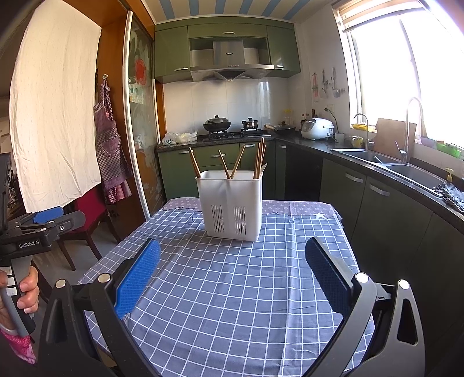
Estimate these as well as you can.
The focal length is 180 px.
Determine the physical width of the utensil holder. 14.1 cm
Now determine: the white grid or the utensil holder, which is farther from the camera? the utensil holder
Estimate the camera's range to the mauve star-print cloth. 55.2 cm
